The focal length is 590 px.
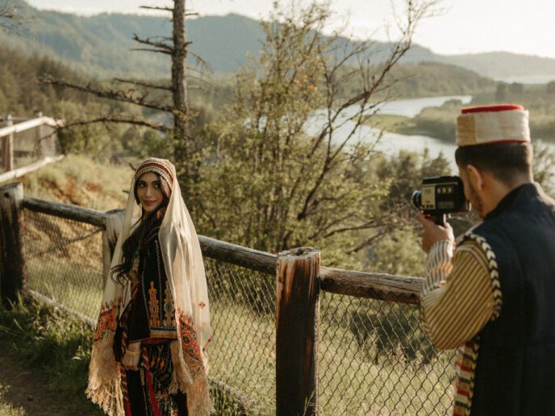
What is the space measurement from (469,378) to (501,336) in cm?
19

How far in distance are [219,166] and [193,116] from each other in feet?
4.28

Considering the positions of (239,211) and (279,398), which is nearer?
(279,398)

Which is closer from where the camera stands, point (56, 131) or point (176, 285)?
point (176, 285)

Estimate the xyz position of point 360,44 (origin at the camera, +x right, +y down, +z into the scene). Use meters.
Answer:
(1.48, -2.93, 10.57)

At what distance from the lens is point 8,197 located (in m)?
6.54

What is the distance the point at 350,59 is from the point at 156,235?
26.9ft

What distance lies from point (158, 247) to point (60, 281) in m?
4.12

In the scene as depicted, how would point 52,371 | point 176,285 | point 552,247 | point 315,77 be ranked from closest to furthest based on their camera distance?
point 552,247, point 176,285, point 52,371, point 315,77

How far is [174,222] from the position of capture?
3187mm

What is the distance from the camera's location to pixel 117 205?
18.5 metres

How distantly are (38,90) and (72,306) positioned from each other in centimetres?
8176

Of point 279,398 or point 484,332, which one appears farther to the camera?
point 279,398

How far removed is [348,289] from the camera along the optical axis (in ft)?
10.2

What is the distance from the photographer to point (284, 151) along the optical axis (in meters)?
10.9

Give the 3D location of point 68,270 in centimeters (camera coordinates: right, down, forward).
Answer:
(-263, 79, 737)

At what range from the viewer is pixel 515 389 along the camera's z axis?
1659mm

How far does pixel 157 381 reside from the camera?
3.21m

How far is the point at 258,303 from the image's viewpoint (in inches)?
198

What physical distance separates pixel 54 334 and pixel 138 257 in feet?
10.0

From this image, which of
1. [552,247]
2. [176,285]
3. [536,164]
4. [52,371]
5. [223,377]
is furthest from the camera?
[536,164]

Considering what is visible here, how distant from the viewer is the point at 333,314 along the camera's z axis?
338 centimetres

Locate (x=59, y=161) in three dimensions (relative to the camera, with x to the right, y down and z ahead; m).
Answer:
(-6.89, -1.46, 18.55)
